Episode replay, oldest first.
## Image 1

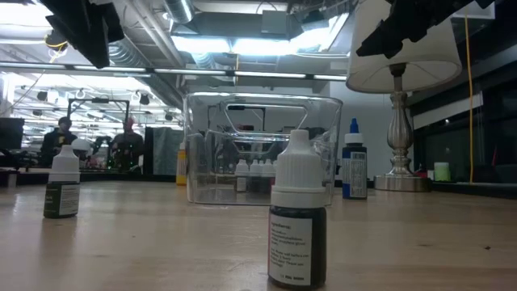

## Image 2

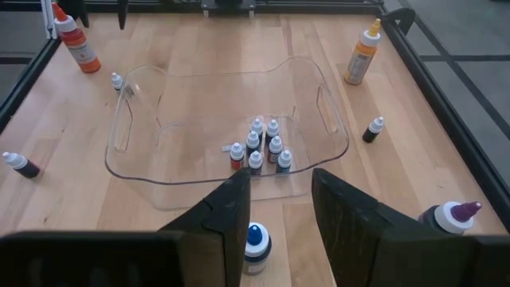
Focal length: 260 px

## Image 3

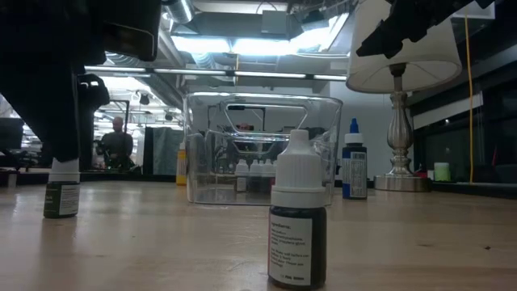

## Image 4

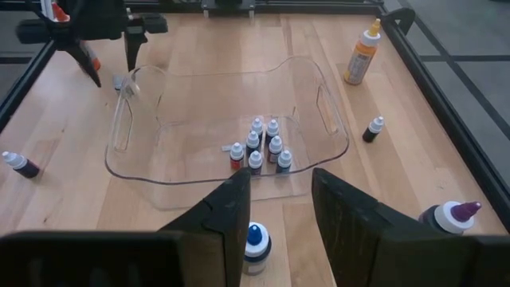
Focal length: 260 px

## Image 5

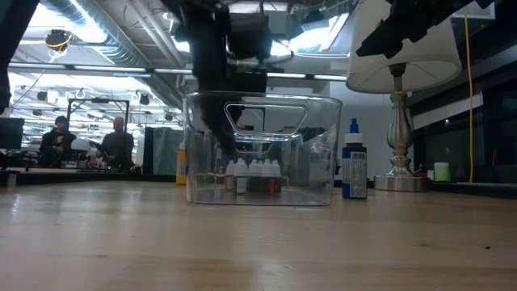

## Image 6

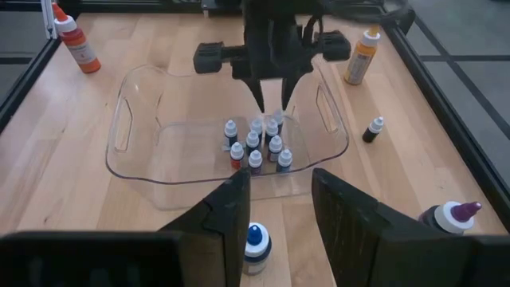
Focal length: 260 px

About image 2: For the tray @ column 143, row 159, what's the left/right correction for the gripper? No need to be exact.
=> It comes to 17 centimetres to the left.
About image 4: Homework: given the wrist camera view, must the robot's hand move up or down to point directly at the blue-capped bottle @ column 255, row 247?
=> Looks like down.
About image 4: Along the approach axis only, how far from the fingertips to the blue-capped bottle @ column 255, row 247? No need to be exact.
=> 9 centimetres.
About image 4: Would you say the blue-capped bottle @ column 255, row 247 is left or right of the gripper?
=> Left, no doubt.
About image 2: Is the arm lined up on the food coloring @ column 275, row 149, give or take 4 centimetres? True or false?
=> False
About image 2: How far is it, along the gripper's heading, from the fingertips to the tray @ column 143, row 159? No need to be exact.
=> 24 centimetres more.
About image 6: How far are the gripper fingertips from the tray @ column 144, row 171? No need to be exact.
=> The fingertips are 31 centimetres from the tray @ column 144, row 171.
